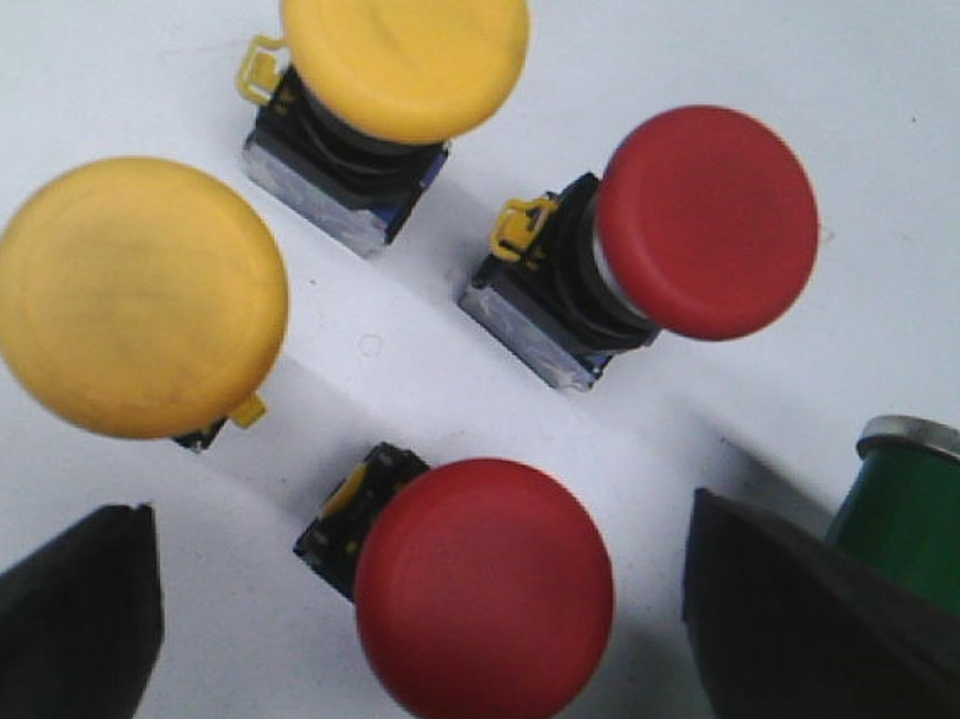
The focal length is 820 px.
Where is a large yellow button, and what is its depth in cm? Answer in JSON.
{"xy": [138, 278], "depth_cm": 10.9}
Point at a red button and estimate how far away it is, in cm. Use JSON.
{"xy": [482, 593], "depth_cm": 11.5}
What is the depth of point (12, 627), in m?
0.076
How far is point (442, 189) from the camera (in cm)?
20.0
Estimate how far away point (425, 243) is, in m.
0.198
